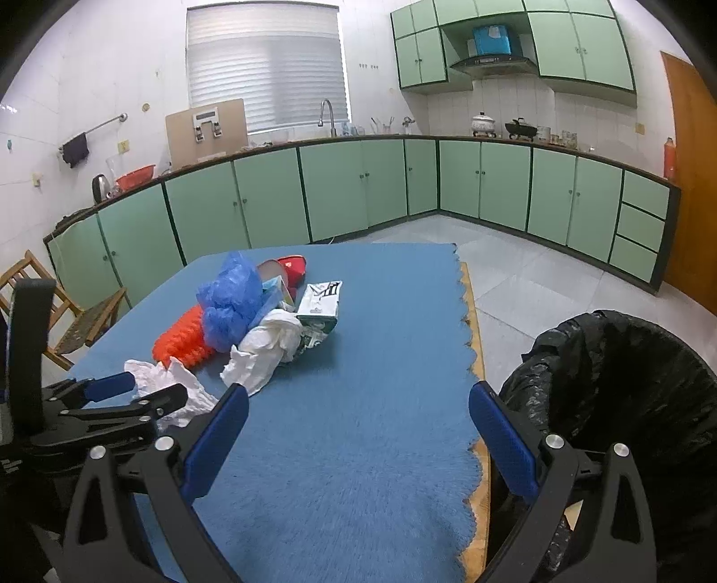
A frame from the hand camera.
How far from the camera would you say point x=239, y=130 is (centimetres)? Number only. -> 143.2
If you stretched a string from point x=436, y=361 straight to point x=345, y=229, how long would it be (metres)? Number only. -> 1.879
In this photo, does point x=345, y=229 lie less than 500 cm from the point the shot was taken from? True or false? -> True.
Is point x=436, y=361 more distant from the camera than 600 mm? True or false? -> False.
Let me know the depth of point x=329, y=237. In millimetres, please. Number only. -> 1955
